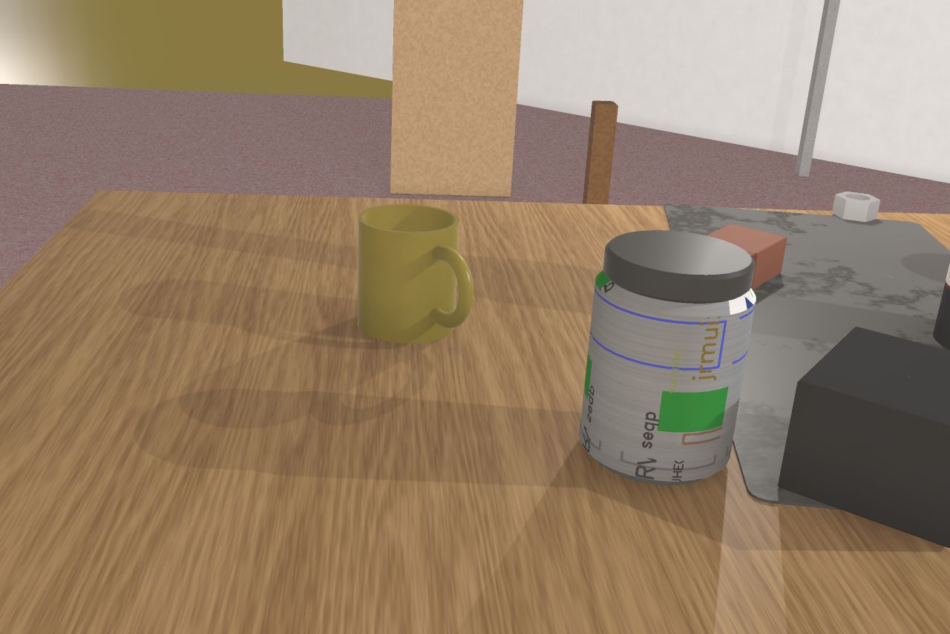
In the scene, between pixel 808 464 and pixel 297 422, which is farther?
pixel 297 422

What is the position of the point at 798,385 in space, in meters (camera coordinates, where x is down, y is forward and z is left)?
(0.035, 0.509, -0.163)

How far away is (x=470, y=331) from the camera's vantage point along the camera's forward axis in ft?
2.336

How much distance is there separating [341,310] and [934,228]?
0.642 metres

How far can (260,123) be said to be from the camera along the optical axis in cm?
439.3

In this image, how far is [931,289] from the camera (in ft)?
2.771

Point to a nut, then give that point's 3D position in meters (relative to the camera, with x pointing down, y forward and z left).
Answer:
[856, 206], at (-0.112, 1.027, -0.388)

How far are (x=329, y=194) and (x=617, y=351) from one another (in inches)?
116.62

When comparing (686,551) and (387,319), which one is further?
(387,319)

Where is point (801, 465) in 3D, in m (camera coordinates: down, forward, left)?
(0.076, 0.520, -0.169)

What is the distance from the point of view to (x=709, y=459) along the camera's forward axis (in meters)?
0.526

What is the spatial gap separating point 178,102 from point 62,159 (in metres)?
1.185

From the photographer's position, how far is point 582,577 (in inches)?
17.86

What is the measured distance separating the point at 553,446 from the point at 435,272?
0.166 meters

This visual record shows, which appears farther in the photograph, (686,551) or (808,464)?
(808,464)

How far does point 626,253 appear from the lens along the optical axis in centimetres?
51.2

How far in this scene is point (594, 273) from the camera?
842 mm

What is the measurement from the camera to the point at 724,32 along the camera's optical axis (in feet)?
14.480
